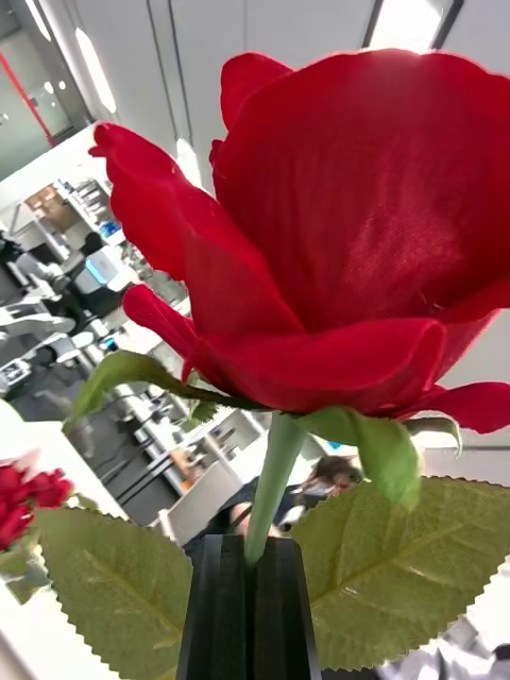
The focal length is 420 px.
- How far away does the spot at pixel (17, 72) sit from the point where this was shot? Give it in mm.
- 5859 millimetres
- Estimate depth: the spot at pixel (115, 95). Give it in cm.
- 566.8 centimetres
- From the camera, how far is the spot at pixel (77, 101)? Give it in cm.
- 667.4 centimetres
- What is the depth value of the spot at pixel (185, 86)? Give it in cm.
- 408.6 centimetres
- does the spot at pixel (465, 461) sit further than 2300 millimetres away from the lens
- yep
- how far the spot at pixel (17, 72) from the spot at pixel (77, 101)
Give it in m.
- 0.959 metres
